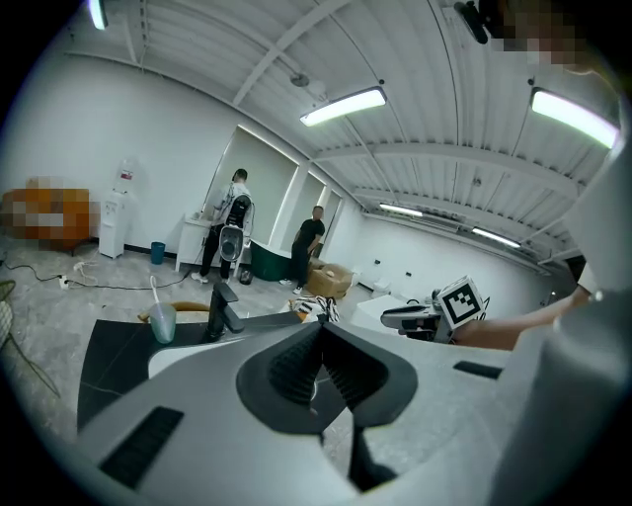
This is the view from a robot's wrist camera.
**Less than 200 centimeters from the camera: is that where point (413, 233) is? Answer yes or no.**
no

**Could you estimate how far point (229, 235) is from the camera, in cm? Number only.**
179.7

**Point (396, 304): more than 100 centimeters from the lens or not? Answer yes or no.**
yes

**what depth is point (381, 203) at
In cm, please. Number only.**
376.7

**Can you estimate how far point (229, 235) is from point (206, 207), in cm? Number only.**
95.8

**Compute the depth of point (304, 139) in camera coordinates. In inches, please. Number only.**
100.5

